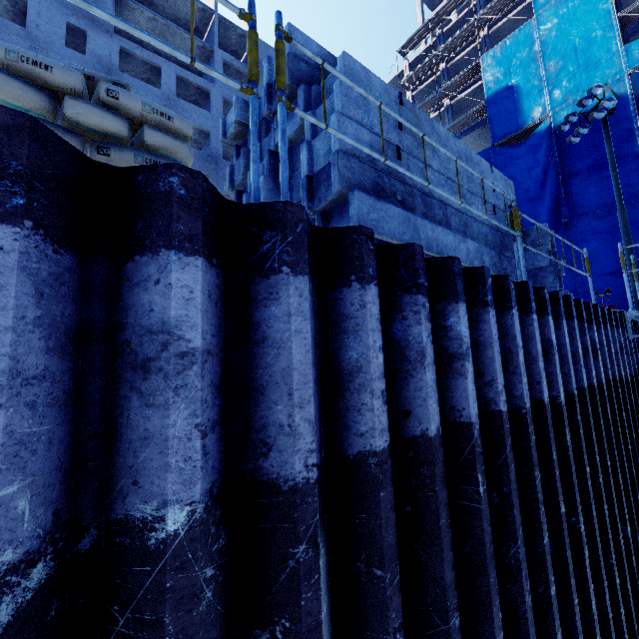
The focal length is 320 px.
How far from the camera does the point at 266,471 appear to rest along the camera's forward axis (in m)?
1.34

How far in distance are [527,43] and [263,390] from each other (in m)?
34.7

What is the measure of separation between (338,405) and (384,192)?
2.37 m

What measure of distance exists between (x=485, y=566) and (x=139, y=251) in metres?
2.77

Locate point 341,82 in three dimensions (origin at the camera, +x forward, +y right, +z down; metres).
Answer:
(2.99, 0.21, -2.22)

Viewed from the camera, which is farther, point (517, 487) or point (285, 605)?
point (517, 487)

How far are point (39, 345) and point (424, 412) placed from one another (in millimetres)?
1866

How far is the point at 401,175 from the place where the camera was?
3.42 metres

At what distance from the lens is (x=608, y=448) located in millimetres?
4617

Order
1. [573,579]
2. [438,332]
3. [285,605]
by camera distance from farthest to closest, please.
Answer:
[573,579] > [438,332] > [285,605]

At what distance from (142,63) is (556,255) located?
33877 millimetres

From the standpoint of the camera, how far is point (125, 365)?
1.10 m

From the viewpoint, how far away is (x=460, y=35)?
28875 millimetres

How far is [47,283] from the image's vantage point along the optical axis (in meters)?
0.96

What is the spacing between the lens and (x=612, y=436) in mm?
4637

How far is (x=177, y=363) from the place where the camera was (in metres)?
1.10

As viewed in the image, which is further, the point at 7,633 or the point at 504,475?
the point at 504,475

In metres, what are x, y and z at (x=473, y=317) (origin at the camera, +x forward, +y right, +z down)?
(2.69, 1.30, -0.02)

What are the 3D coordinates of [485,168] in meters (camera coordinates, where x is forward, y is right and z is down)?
(4.95, 2.58, -2.34)

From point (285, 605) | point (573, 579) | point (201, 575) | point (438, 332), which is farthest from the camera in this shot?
point (573, 579)

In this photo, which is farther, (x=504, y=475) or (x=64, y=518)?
(x=504, y=475)

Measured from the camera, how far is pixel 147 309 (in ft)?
3.68

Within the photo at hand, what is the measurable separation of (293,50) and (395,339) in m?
3.53
